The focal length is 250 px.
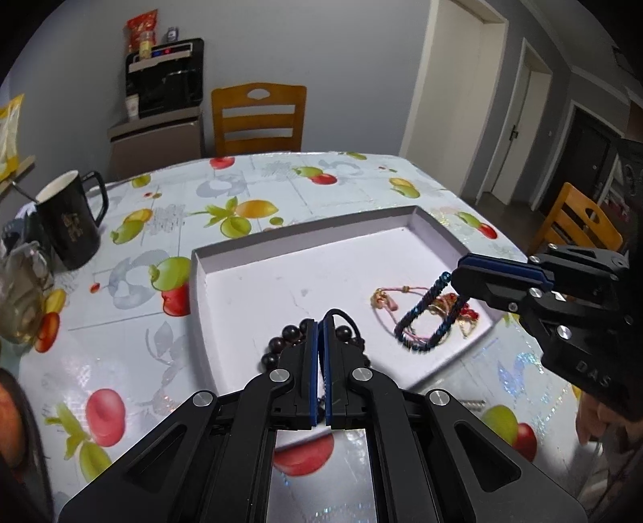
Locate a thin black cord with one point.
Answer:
[352,323]

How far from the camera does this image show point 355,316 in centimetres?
23.0

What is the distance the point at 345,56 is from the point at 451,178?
1586 millimetres

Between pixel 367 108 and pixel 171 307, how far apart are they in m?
1.526

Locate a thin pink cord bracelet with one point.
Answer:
[396,300]

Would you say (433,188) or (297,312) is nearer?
(297,312)

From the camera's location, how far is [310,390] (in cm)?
7.5

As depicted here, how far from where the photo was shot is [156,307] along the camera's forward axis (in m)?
0.208

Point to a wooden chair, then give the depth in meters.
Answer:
(257,117), 0.916 meters

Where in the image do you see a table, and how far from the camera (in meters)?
(249, 189), 0.386 meters

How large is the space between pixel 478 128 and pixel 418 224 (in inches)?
84.83

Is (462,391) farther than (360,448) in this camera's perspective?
Yes

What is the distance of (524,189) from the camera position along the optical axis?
258.1 cm

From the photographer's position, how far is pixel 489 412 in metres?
0.161

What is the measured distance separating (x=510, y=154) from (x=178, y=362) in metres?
3.718

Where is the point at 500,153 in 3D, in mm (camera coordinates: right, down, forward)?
(2263, -1427, 2302)

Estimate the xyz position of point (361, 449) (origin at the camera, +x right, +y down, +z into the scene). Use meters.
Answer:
(0.029, 0.135, 0.144)

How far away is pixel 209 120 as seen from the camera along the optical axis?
39.84 inches

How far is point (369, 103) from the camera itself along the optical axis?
4.125 ft

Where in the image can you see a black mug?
(72, 225)

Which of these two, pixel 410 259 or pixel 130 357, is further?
pixel 410 259

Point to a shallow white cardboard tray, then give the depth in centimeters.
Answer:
(306, 241), 28.0 centimeters

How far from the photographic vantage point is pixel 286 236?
0.264 metres
